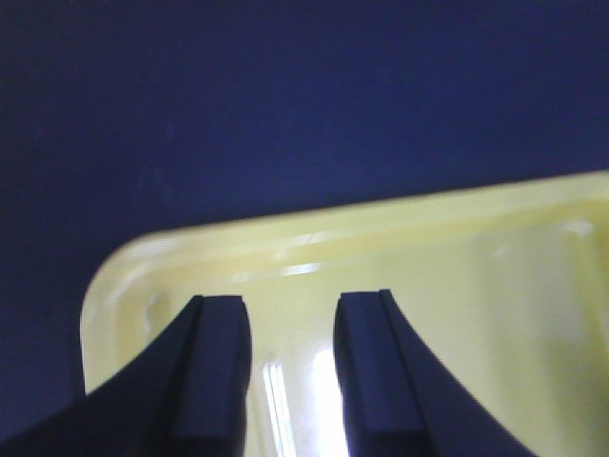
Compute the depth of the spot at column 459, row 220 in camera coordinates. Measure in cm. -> The camera is 25.2 cm from the spot at column 459, row 220.
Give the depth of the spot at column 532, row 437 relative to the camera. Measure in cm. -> Approximately 27.5 cm.
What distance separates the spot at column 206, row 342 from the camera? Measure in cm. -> 9.0 cm, roughly.
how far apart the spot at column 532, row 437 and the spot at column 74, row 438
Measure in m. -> ~0.290 m
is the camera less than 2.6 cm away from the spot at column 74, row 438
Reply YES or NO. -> NO.
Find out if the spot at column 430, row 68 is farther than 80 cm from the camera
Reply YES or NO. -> NO.
